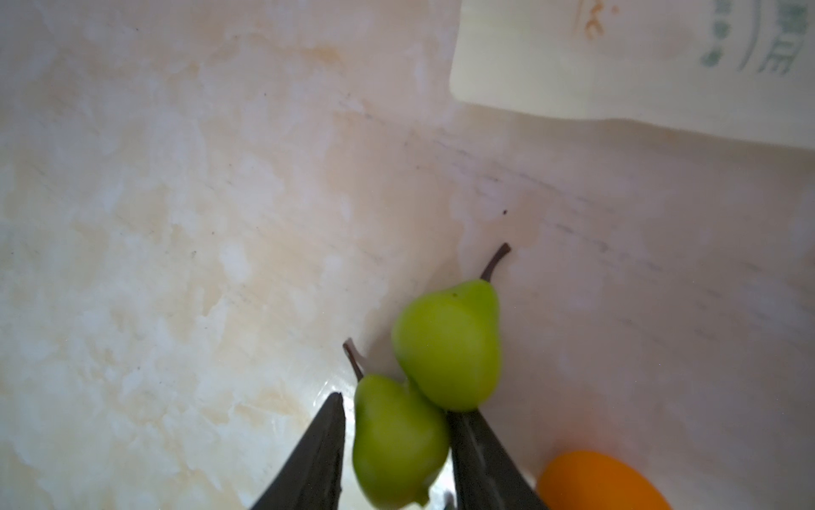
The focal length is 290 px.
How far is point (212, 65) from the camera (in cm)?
12.2
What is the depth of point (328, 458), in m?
0.07
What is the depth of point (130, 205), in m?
0.13
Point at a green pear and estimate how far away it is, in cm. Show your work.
Location: (397, 441)
Edge pixels: (356, 426), (445, 419)
Span in pixels = √((445 - 356)² + (426 - 419)²) = 89 px
Actual span ≈ 2.6 cm
Depth = focal length · actual span / span in pixels = 290 · 2.6 / 89 = 8.5 cm
